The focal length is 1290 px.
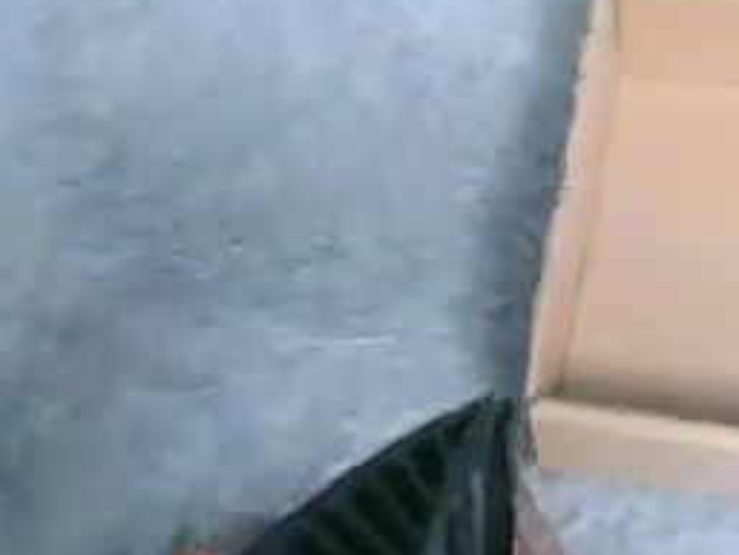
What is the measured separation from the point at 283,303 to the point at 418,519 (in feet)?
1.062

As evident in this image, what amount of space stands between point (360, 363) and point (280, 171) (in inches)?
3.08

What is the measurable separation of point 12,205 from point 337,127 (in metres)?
0.109

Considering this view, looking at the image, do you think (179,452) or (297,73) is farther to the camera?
(297,73)

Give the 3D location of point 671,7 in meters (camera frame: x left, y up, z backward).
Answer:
(-0.098, 0.089, -0.415)

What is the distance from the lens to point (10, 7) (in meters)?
0.504

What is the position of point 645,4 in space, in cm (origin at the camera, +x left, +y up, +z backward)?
(-9.0, 9.0, -41.7)

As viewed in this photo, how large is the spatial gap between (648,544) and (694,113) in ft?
0.492

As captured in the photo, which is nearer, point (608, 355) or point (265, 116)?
point (608, 355)

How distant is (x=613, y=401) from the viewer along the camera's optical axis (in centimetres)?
39.2

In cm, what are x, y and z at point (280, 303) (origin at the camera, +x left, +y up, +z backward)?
(2.8, -0.8, -43.0)

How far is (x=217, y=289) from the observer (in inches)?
17.18

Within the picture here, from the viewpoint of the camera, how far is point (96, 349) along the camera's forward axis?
1.424 ft

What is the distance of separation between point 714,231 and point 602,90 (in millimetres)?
60

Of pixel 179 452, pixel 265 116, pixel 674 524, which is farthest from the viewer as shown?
pixel 265 116

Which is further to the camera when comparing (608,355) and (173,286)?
(173,286)

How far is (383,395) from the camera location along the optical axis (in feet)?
1.342

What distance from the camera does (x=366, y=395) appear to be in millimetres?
410

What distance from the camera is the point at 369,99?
0.460m

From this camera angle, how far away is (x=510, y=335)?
41.1 centimetres

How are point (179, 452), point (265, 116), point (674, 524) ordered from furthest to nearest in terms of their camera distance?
1. point (265, 116)
2. point (179, 452)
3. point (674, 524)

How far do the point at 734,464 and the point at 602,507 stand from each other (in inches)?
1.93

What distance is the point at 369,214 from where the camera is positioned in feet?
1.442
